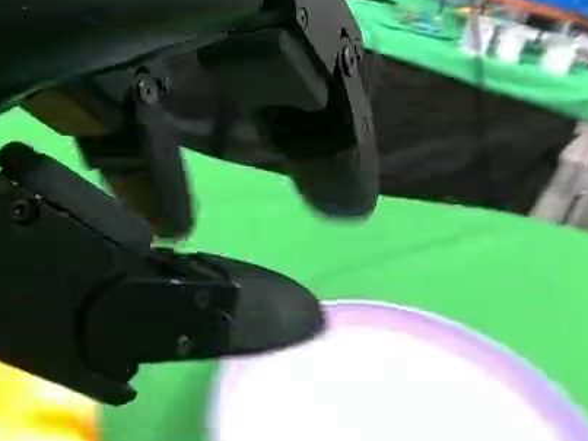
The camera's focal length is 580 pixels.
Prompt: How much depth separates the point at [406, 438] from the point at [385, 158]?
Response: It's 728 mm deeper.

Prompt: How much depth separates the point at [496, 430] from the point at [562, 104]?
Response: It's 655 mm deeper.

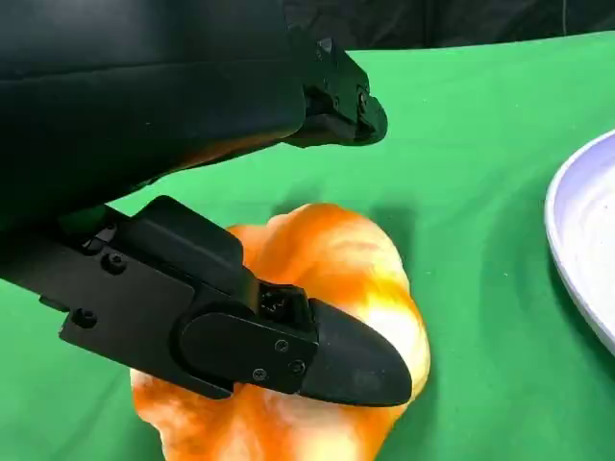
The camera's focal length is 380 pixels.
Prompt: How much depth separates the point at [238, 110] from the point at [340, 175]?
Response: It's 170 mm deeper.

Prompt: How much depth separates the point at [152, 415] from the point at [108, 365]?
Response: It's 58 mm deeper.

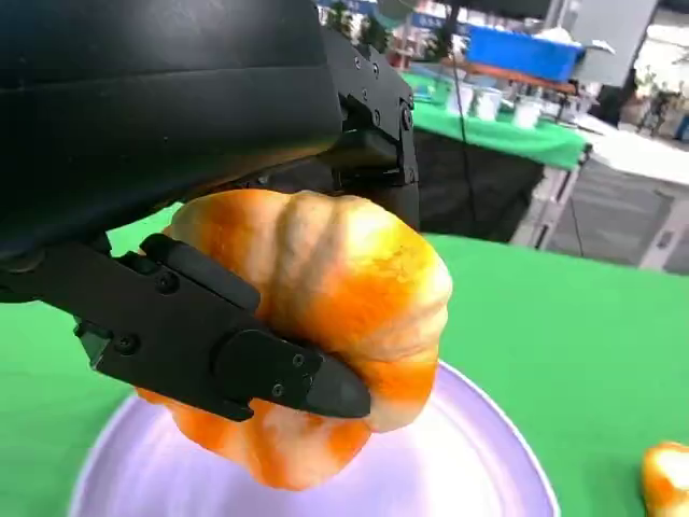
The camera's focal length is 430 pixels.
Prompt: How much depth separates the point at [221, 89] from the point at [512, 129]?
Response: It's 802 mm deeper.

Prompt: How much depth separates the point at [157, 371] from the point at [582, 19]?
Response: It's 1168 mm deeper.

